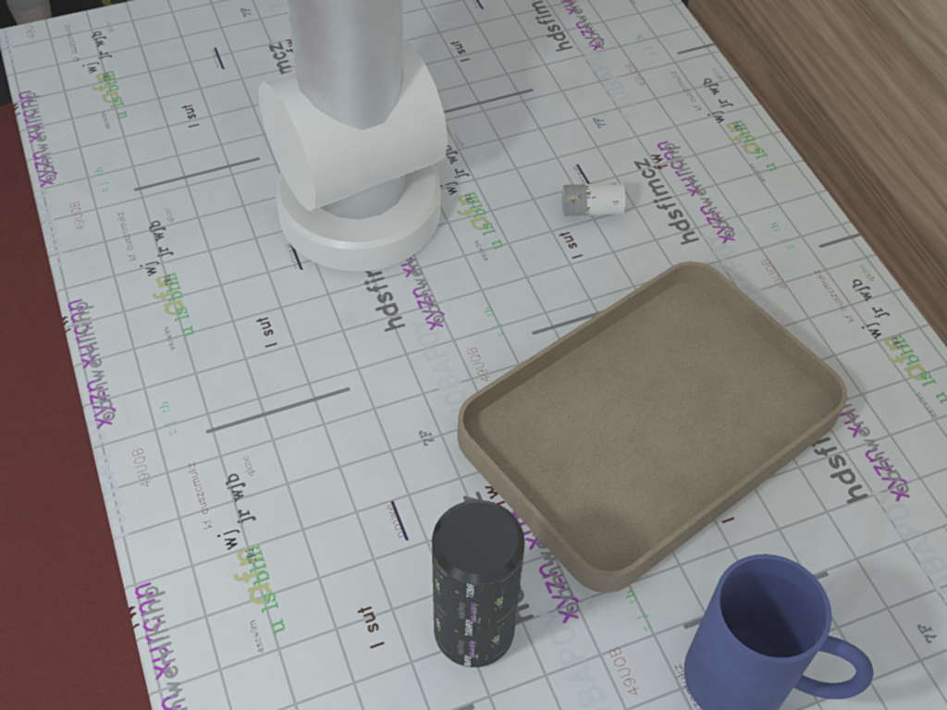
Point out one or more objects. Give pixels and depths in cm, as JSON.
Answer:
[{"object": "battery", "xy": [593, 199], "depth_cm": 96.6}, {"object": "tray", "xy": [648, 422], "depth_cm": 86.2}]

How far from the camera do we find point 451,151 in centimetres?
102.8

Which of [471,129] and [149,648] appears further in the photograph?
[471,129]

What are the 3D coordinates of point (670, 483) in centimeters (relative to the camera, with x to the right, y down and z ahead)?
(14.1, 9.1, 83.2)

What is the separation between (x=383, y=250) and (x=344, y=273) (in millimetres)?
41

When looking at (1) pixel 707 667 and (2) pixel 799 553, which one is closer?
(1) pixel 707 667

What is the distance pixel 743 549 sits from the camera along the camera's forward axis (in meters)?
0.81

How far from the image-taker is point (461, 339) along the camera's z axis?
2.976ft

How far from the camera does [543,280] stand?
0.94 metres

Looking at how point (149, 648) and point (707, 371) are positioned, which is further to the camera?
point (707, 371)

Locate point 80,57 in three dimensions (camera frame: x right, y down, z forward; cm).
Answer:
(-36.7, -27.8, 109.1)

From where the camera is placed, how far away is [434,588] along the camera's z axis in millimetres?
695

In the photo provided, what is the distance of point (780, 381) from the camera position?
886 mm

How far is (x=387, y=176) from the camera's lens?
89.3 cm

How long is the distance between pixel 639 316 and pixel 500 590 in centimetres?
32.7

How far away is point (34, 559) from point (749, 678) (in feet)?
3.56

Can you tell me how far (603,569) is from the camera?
2.598 ft

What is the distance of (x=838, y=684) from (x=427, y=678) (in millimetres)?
254
